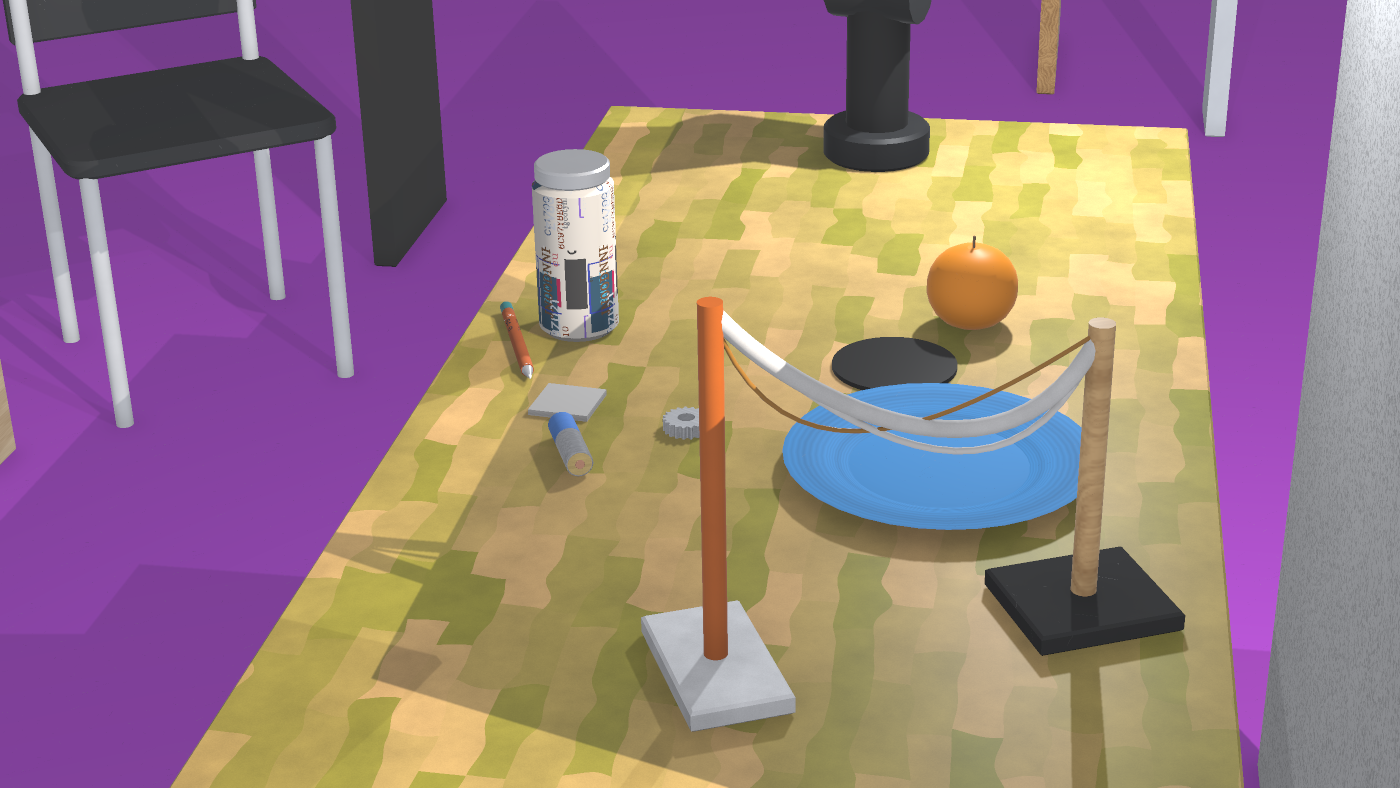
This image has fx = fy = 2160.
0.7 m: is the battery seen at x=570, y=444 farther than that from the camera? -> Yep
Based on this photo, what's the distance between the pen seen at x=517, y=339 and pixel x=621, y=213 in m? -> 0.32 m
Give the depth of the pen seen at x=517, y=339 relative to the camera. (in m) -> 1.83 m
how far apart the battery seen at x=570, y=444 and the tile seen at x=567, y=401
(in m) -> 0.11 m
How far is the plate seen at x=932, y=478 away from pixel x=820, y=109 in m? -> 3.38 m
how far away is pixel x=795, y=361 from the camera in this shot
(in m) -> 1.81 m
